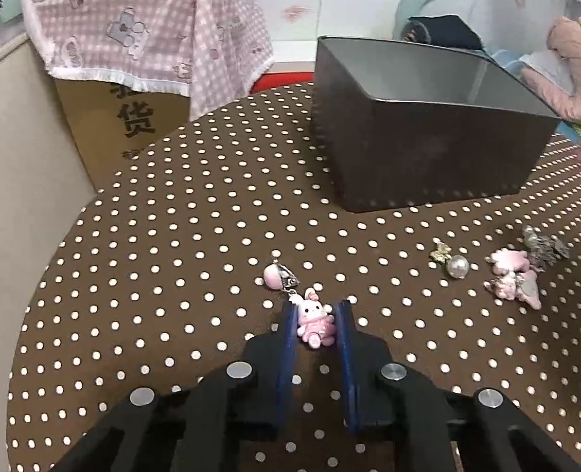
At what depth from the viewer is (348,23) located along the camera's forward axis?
1.23 meters

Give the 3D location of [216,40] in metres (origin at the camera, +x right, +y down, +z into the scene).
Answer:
(-0.163, -0.407, 0.566)

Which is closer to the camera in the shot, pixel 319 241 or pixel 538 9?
pixel 319 241

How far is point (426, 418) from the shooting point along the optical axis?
0.06 meters

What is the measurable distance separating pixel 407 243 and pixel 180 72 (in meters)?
0.63

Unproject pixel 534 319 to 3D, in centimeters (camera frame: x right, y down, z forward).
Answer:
(12.8, 4.5, 12.8)

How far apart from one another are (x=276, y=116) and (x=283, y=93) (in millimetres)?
40

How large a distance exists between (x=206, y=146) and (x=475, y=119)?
167 mm

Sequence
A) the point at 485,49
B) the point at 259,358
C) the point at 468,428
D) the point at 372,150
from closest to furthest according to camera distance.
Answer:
1. the point at 468,428
2. the point at 259,358
3. the point at 372,150
4. the point at 485,49

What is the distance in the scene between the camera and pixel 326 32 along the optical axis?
4.142ft

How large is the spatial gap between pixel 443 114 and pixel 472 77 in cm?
13.4

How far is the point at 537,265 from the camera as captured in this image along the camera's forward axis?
146 millimetres

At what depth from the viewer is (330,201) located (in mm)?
177

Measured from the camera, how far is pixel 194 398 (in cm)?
6.7

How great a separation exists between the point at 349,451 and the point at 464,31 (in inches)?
61.51

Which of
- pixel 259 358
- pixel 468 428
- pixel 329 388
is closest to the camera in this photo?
pixel 468 428

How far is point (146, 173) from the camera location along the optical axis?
0.19m

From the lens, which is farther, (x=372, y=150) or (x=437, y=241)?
(x=437, y=241)

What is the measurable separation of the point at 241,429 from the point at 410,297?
0.10 m

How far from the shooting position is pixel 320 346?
0.12 meters

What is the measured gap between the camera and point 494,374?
4.41 inches

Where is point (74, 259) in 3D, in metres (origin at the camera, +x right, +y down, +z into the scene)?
(-0.120, 0.013, 0.147)
